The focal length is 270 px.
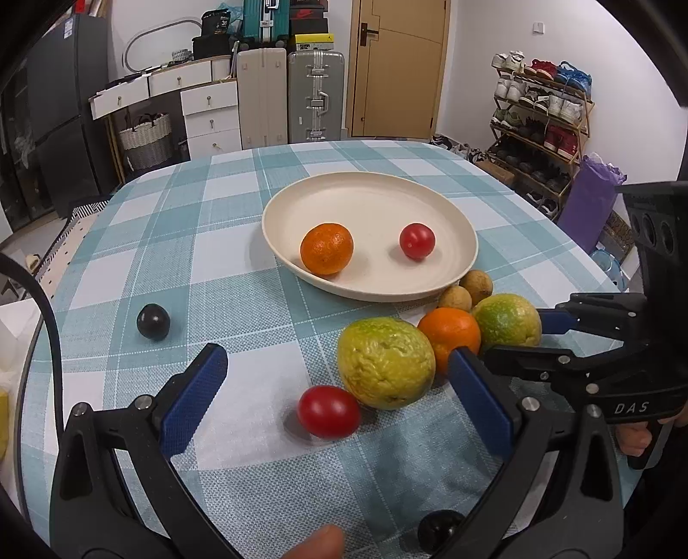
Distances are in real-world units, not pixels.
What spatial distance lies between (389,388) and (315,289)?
4.73 inches

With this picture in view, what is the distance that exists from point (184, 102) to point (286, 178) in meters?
1.573

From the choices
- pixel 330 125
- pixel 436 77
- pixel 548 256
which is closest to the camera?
pixel 548 256

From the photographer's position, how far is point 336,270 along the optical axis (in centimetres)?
21.9

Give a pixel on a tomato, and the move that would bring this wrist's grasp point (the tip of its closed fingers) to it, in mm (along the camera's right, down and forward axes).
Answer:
(329,412), offset (-4, 38, -8)

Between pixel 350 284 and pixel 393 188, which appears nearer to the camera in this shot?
pixel 350 284

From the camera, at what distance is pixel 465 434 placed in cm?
13.2

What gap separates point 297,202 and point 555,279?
1.091ft

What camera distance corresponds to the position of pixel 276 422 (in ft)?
0.460

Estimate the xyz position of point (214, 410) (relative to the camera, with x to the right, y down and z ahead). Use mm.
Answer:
(-79, 91, 140)

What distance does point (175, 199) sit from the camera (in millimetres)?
341

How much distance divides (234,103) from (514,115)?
6.508 ft

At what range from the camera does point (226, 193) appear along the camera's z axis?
351mm

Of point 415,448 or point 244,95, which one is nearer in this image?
point 415,448

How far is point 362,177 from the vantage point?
340mm

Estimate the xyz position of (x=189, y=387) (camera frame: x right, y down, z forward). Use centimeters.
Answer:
(-5.1, 4.0, 7.4)

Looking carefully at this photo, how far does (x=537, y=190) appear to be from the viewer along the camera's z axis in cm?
139.3

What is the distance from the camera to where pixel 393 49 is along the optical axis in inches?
69.10
